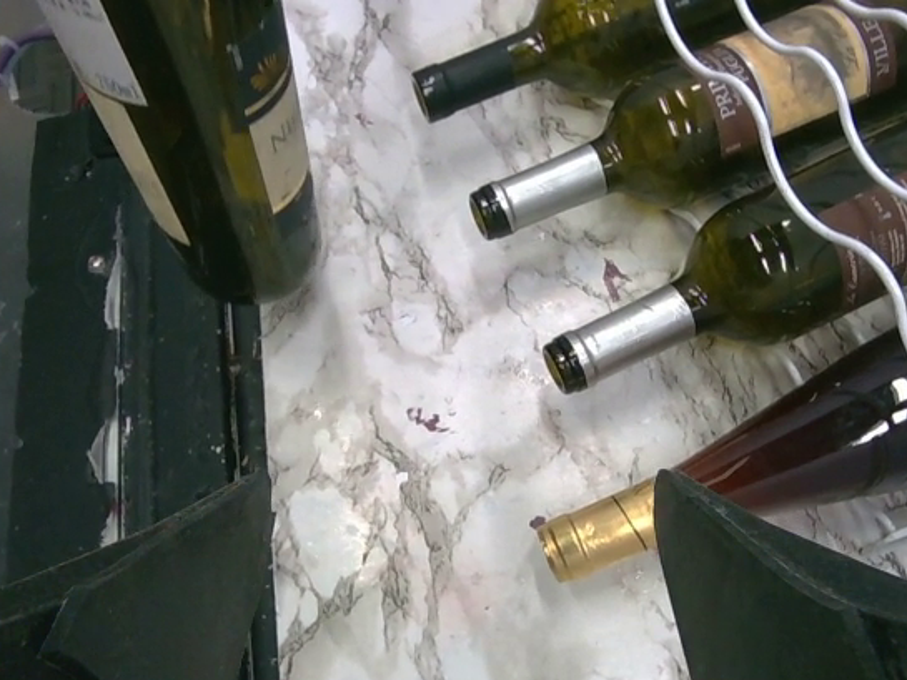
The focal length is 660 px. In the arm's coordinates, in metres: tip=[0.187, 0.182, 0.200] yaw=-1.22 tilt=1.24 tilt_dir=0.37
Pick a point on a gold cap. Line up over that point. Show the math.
Gold cap: pixel (589, 539)
Going straight down, the gripper lands at: (502, 580)
Gap right in the picture ≈ 0.041 m
Gap up in the picture ≈ 0.012 m
Picture right, in the arm's axes = (cos(yaw), sin(yaw)) = (cos(-1.22), sin(-1.22)) = (0.344, -0.939)
Picture up, in the arm's axes = (-sin(yaw), cos(yaw)) = (0.939, 0.344)
Move = gap right × picture right + gap up × picture up = 0.041 × (0.344, -0.939) + 0.012 × (0.939, 0.344) = (0.025, -0.034) m
New position = tip + move = (0.187, 0.182) + (0.025, -0.034) = (0.212, 0.148) m
Length of the move = √(0.025² + (-0.034)²) = 0.042 m
Lined up to begin with (within 0.02 m)? 0.042 ≥ 0.02, so no
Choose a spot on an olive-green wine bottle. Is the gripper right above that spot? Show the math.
Olive-green wine bottle: pixel (764, 281)
Going straight down, the gripper lands at: (502, 580)
Gap right in the picture ≈ 0.126 m
Gap up in the picture ≈ 0.123 m
Picture right, in the arm's axes = (cos(yaw), sin(yaw)) = (cos(-1.22), sin(-1.22)) = (0.344, -0.939)
Picture up, in the arm's axes = (-sin(yaw), cos(yaw)) = (0.939, 0.344)
Move = gap right × picture right + gap up × picture up = 0.126 × (0.344, -0.939) + 0.123 × (0.939, 0.344) = (0.159, -0.076) m
New position = tip + move = (0.187, 0.182) + (0.159, -0.076) = (0.346, 0.106) m
Length of the move = √(0.159² + (-0.076)²) = 0.176 m
Lined up (within 0.02 m)? 0.176 ≥ 0.02, so no
